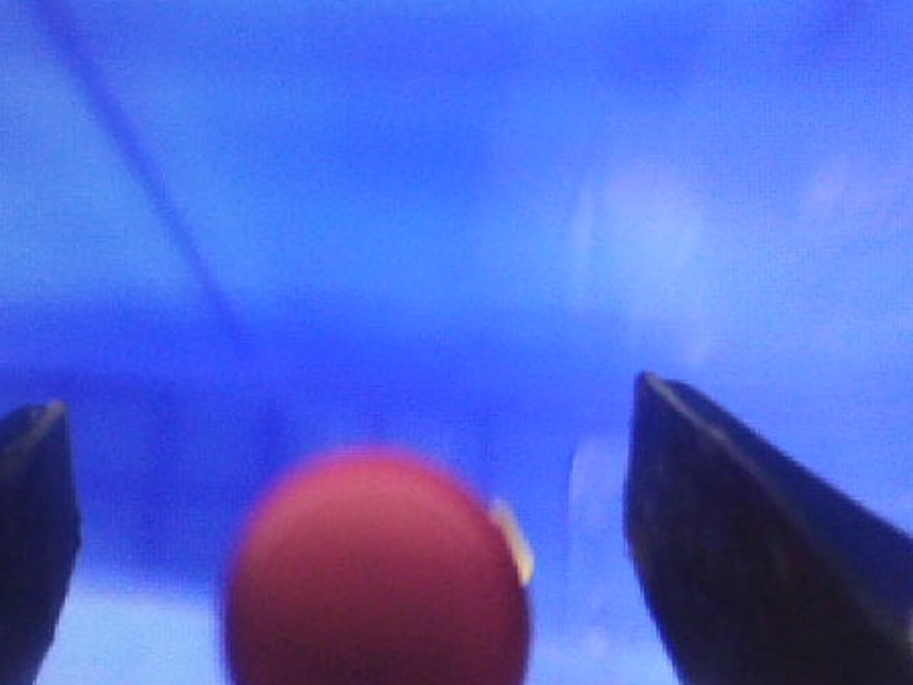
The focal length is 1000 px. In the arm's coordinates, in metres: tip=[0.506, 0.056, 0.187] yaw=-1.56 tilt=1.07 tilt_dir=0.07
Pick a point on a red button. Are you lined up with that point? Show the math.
Red button: pixel (378, 580)
Going straight down, the gripper lands at: (364, 524)
Error right in the picture ≈ 0.002 m
Error up in the picture ≈ -0.007 m
Picture right, in the arm's axes = (cos(yaw), sin(yaw)) = (cos(-1.56), sin(-1.56)) = (0.011, -1.000)
Picture up, in the arm's axes = (-sin(yaw), cos(yaw)) = (1.000, 0.011)
Move = error right × picture right + error up × picture up = 0.002 × (0.011, -1.000) + (-0.007) × (1.000, 0.011) = (-0.007, -0.002) m
New position = tip + move = (0.506, 0.056) + (-0.007, -0.002) = (0.499, 0.054) m
Distance to move = √((-0.007)² + (-0.002)²) = 0.007 m
Lined up (within 0.02 m)? 0.007 < 0.02, so yes
